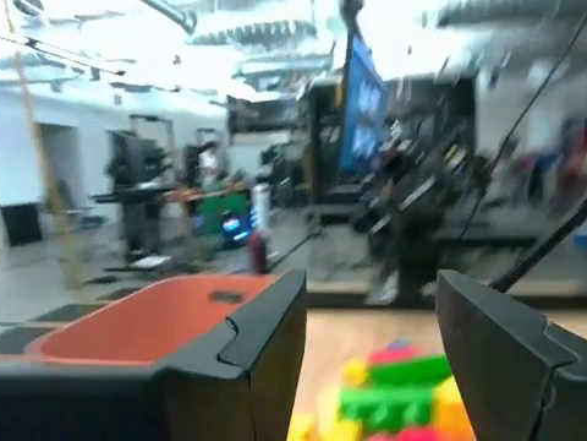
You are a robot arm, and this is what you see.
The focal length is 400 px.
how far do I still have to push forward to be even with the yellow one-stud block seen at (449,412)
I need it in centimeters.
~19.4 cm
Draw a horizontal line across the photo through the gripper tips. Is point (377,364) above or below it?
below
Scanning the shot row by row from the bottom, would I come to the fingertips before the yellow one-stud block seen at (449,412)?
no
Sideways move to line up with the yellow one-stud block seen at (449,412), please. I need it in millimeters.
right 95 mm
